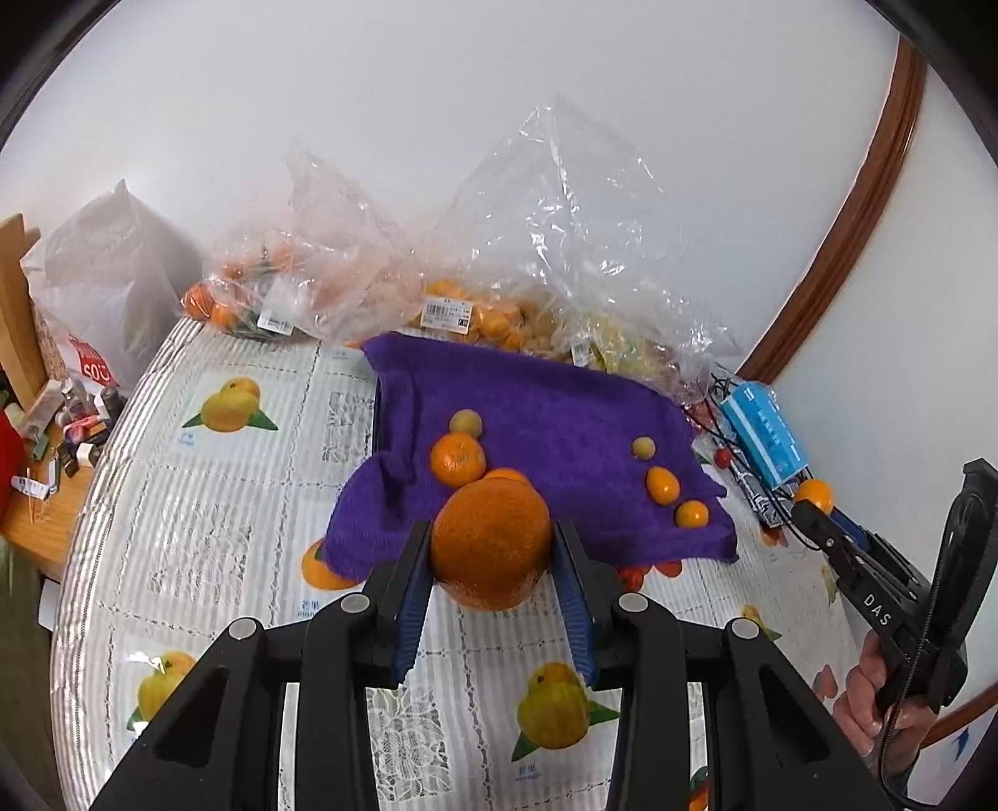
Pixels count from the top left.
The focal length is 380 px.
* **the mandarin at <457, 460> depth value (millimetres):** 277
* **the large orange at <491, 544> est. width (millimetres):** 39
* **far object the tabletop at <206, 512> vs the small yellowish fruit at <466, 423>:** small yellowish fruit
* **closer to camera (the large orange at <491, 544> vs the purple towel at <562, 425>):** large orange
